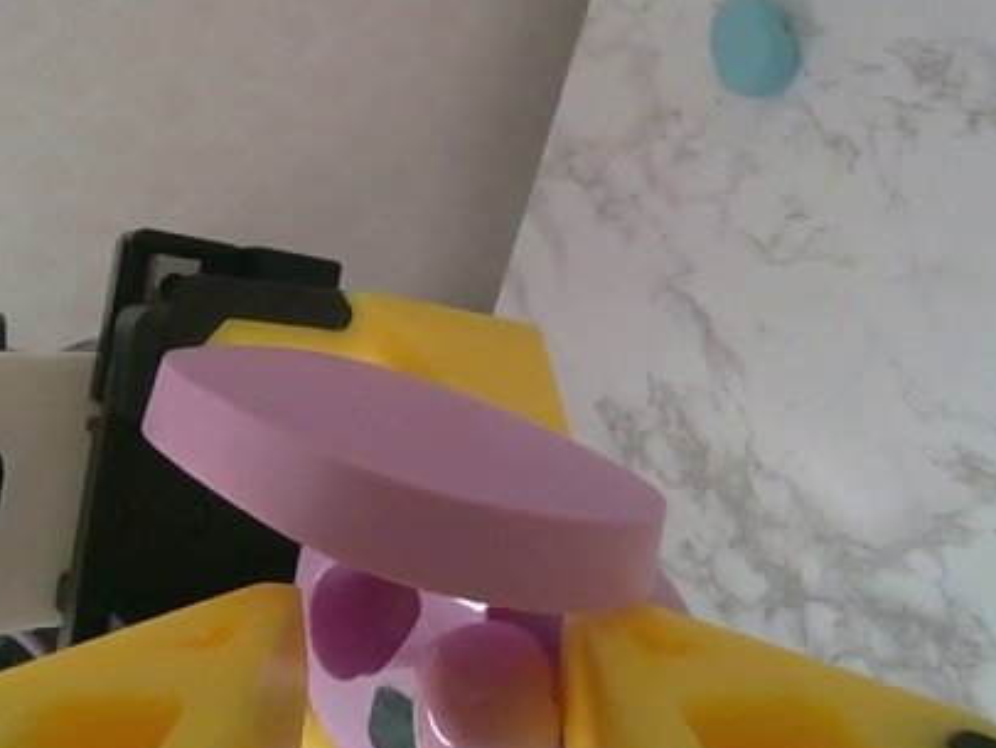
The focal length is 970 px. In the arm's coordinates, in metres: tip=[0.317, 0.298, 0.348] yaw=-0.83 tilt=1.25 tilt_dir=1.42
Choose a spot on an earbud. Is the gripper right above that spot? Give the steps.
Earbud: at (488, 709)
Where the gripper would land: (491, 630)
Offset right in the image ≈ -0.002 m
Offset up in the image ≈ -0.008 m
Image right, in the arm's axes = (cos(yaw), sin(yaw)) = (cos(-0.83), sin(-0.83)) = (0.675, -0.738)
Image up, in the arm's axes = (-sin(yaw), cos(yaw)) = (0.738, 0.675)
Move = offset right × image right + offset up × image up = -0.002 × (0.675, -0.738) + (-0.008) × (0.738, 0.675) = (-0.007, -0.004) m
Goal = tip + move = (0.317, 0.298) + (-0.007, -0.004) = (0.310, 0.294) m
Distance to move = √((-0.007)² + (-0.004)²) = 0.008 m
Lined up (within 0.02 m)? 0.008 < 0.02, so yes
